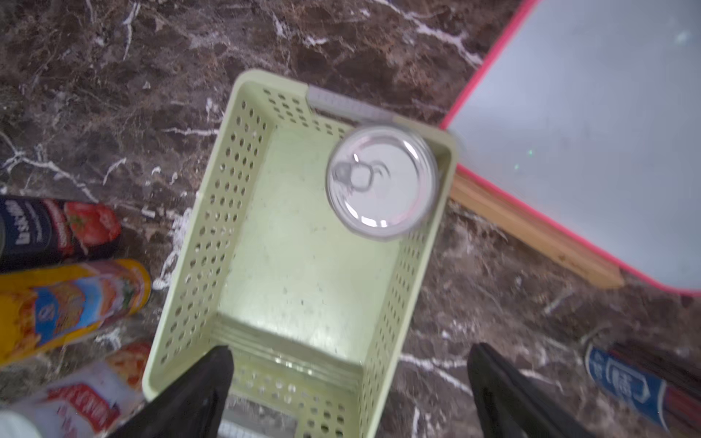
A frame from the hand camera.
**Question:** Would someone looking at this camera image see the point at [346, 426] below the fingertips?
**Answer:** Yes.

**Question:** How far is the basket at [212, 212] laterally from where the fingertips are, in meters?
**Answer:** Estimate: 0.137 meters to the left.

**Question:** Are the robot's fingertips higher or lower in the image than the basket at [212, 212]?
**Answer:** The robot's fingertips are lower in the image.

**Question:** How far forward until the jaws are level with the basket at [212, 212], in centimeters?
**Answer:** Estimated 15.8 centimeters.

